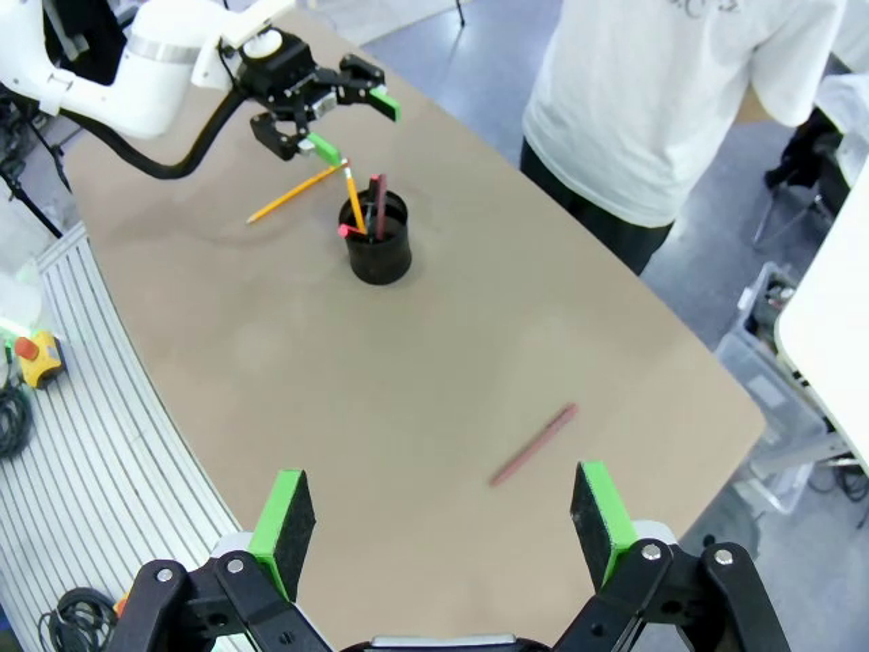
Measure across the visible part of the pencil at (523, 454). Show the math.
Actual size: about 13.9 cm
Edges: (492, 485), (576, 405)
Apparent size = sqrt((576 - 492)^2 + (485 - 405)^2) = 116 px
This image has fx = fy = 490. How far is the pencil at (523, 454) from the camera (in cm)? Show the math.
Depth = focal length * actual size / apparent size = 490 * 13.9 / 116 = 58.7 cm
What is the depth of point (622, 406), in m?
0.577
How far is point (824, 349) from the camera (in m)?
0.599
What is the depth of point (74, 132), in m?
1.988
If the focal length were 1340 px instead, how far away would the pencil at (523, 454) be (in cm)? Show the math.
Depth = focal length * actual size / apparent size = 1340 * 13.9 / 116 = 160.6 cm
